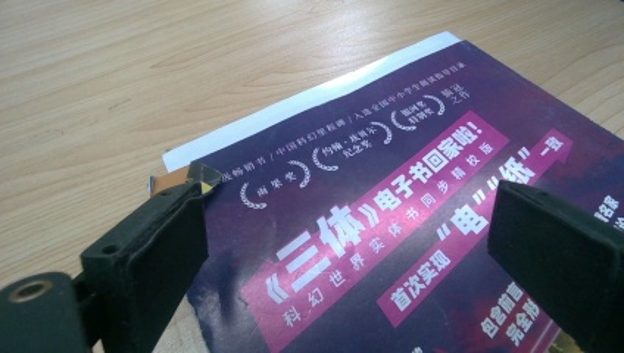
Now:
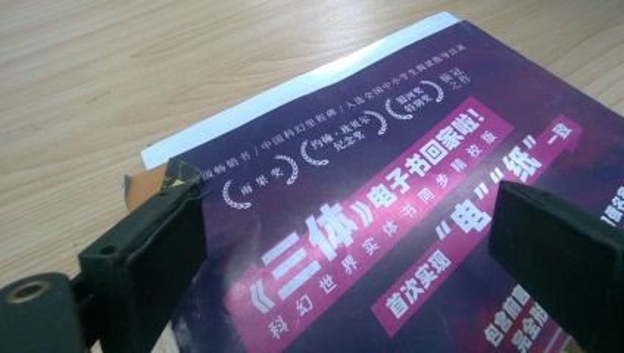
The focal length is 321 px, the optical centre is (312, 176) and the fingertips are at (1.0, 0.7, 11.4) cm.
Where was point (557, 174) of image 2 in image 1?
[548, 183]
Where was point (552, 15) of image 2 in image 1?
[547, 37]
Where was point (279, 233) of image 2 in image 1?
[293, 232]
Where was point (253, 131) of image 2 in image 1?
[268, 138]
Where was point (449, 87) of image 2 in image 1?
[450, 102]
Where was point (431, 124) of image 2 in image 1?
[433, 135]
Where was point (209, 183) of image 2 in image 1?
[228, 184]
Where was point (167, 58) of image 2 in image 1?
[184, 69]
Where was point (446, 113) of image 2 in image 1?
[447, 126]
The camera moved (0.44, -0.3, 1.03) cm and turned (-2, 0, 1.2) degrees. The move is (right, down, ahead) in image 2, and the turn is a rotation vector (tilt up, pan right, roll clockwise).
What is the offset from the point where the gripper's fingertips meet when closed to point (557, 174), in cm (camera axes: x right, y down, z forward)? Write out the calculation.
In image 1: (548, 183)
Lens distortion: small
Without the rotation = (548, 183) rotated by (2, 0, -1.2) degrees = (548, 167)
Disparity in x = 548 - 557 = -9 px, too small to triangulate
Depth ~ 11.4 cm
Right of the camera = (x - centre x) * depth / focal length = (557 - 312) * 11.4 / 321 = 8.7 cm
Down from the camera = (y - centre y) * depth / focal length = (174 - 176) * 11.4 / 321 = -0.1 cm
From the fingertips = (right, down, depth) - fingertips = (8.7, -0.1, 11.4) - (1.0, 0.7, 11.4) = (7.7, -0.8, 0.0) cm
Between the fingers? no
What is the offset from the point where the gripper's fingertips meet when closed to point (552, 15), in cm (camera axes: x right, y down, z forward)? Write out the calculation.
In image 1: (547, 37)
Lens distortion: small
Without the rotation = (547, 37) rotated by (2, 0, -1.2) degrees = (548, 18)
Disparity in x = 548 - 552 = -4 px, too small to triangulate
Depth ~ 20.7 cm
Right of the camera ~ 15.7 cm
Down from the camera ~ -10.6 cm
From the fingertips = (right, down, depth) - fingertips = (15.7, -10.6, 20.7) - (1.0, 0.7, 11.4) = (14.7, -11.3, 9.3) cm
Between the fingers? no
